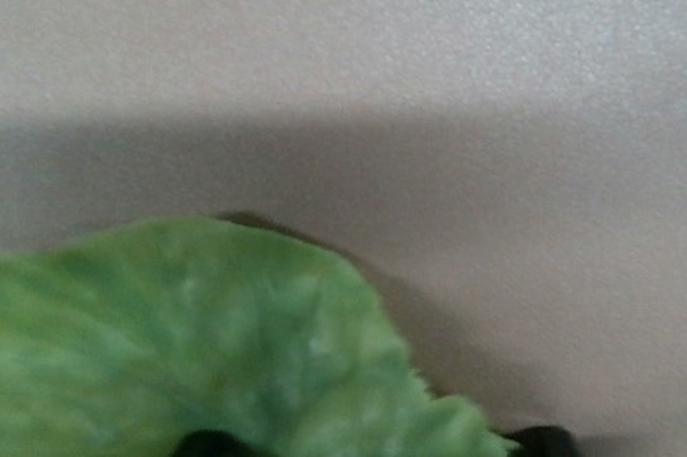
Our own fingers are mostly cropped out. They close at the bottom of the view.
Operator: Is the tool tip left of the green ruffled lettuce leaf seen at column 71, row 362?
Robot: no
